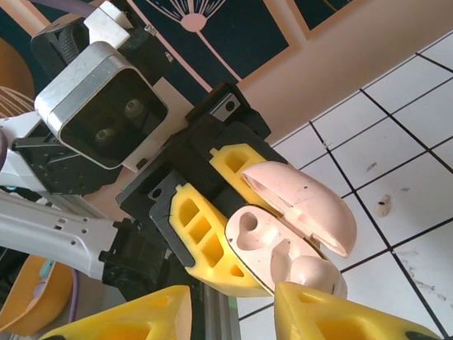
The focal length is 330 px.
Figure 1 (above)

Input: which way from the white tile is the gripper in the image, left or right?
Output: left
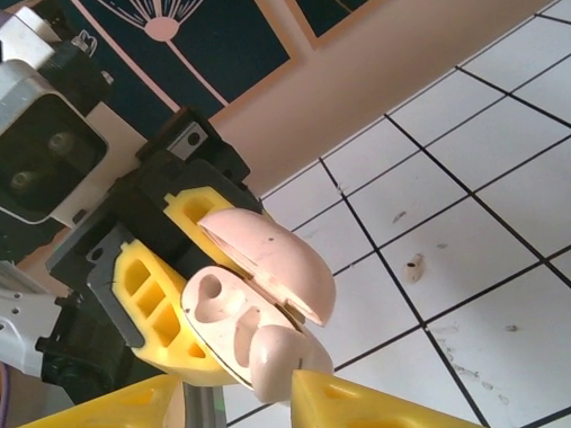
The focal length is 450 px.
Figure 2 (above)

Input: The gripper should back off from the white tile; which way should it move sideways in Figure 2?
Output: left
